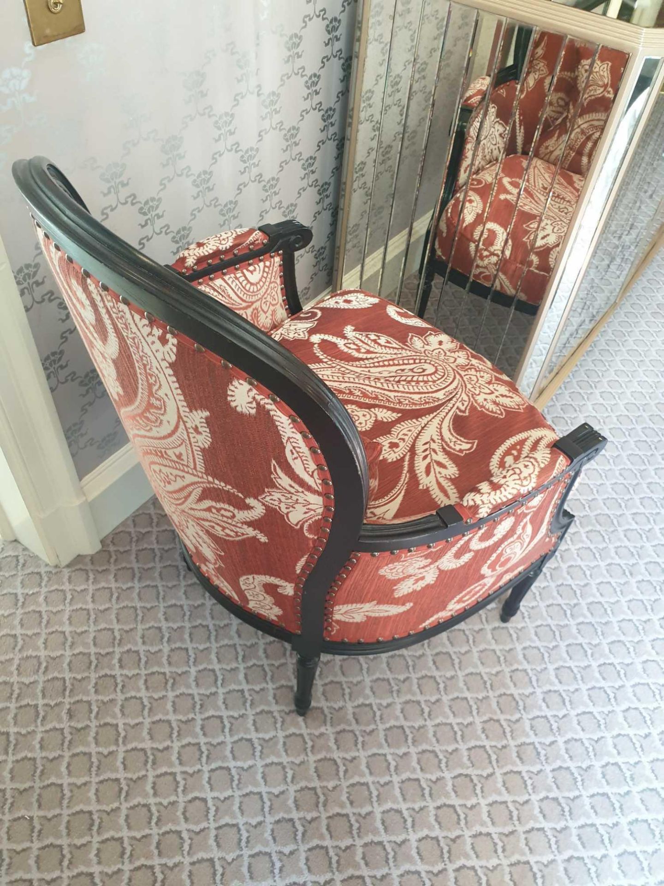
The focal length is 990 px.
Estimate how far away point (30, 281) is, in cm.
158.7
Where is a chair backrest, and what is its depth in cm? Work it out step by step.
Position in the image: (211, 413)
Endpoints: (34, 158), (321, 629)
Apparent size = sqrt((321 - 34)^2 + (629 - 158)^2) = 552 px
Actual size ≈ 66.2 cm
Distance = focal length * actual size / apparent size = 990 * 66.2 / 552 = 118.7 cm
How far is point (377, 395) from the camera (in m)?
1.72
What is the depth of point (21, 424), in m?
1.69
